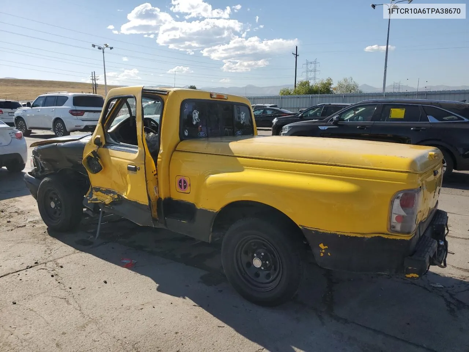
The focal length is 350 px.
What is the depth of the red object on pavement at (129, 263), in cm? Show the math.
Edges: (120, 260), (135, 264)
True size ~ 17.2 cm
Size in the image = sqrt((135 - 120)**2 + (264 - 260)**2) = 16 px
Distance = focal length * true size / size in the image = 350 * 17.2 / 16 = 376.2 cm
